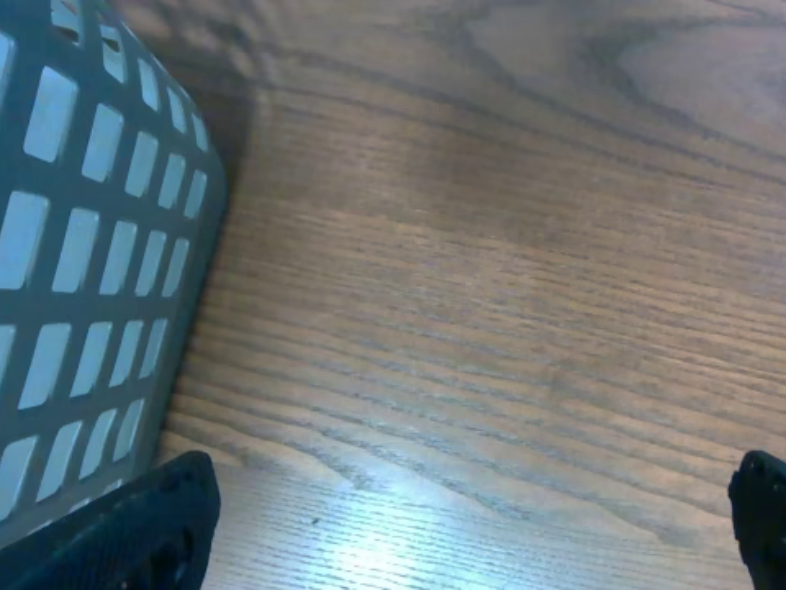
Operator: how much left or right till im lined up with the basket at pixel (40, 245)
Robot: left by 12.2 cm
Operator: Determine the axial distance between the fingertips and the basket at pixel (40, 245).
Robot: 6.9 cm
